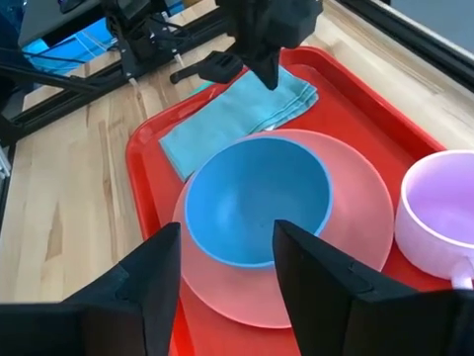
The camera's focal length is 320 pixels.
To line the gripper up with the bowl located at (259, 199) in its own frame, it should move 7 cm to the right and 10 cm down.
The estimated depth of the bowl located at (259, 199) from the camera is 38 cm.
